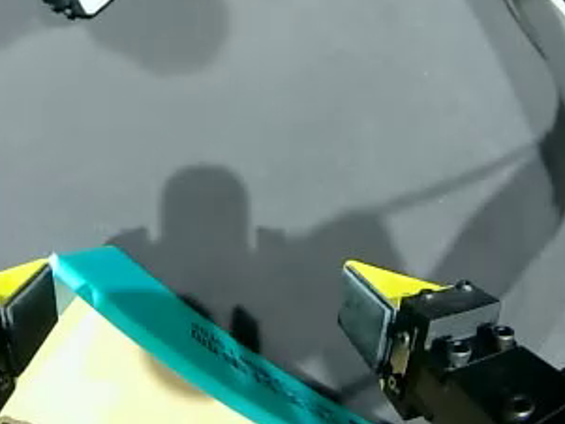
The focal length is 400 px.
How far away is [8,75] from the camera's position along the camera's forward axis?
0.276 m

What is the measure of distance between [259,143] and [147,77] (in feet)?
0.366

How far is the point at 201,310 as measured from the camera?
311 millimetres

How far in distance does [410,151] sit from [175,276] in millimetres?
238

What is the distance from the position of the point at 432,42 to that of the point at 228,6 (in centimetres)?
22.2

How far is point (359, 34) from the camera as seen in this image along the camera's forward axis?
1.173 feet

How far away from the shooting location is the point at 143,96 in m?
0.306

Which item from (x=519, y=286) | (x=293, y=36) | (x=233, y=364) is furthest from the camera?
(x=519, y=286)

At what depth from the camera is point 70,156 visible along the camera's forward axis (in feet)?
0.951

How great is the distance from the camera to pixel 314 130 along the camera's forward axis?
340 millimetres

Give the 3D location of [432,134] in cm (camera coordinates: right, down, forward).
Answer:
(15.1, -7.0, 37.1)

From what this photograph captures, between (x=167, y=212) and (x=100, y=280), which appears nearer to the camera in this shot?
(x=100, y=280)

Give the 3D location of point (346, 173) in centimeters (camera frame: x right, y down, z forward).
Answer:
(5.6, -3.2, 34.6)

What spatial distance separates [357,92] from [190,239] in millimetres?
198

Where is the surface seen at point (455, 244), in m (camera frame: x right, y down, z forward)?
(0.172, 0.039, 0.371)

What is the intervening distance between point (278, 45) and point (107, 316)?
0.274m

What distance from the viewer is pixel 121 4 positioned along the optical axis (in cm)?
30.3

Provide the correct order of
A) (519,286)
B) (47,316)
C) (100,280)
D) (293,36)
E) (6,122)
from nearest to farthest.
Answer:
1. (47,316)
2. (100,280)
3. (6,122)
4. (293,36)
5. (519,286)

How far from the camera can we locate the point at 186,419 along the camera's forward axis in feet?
0.972

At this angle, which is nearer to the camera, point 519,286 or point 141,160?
point 141,160

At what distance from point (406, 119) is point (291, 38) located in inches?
5.27

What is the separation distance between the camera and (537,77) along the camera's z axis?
422 mm

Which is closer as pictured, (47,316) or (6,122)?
(47,316)
